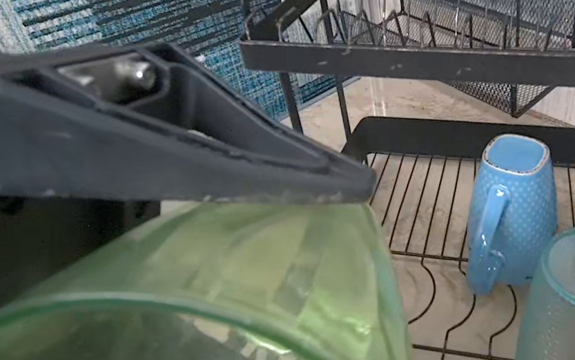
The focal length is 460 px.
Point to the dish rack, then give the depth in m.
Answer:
(468, 65), 0.243 m

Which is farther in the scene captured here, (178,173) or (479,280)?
(479,280)

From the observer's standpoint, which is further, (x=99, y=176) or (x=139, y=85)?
(x=139, y=85)

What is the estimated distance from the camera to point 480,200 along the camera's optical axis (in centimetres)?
37.2

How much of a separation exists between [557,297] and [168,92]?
0.767 ft

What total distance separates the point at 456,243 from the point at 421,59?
0.837 ft

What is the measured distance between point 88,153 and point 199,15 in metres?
0.63

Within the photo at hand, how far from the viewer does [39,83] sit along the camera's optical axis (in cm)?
11.4

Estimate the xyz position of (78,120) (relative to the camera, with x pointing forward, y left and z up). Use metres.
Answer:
(0.108, 0.040, 0.012)

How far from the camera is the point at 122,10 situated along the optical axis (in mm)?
652

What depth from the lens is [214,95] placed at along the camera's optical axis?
0.15 metres

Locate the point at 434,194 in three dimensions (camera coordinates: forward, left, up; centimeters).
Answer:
(51.7, -17.0, -1.6)

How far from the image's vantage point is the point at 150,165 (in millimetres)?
112

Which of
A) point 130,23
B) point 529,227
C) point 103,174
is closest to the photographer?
point 103,174

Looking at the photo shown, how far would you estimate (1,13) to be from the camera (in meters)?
0.60

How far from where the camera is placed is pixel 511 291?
0.40 meters

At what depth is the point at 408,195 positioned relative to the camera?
1.717ft

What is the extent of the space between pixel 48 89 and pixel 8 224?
0.097 feet
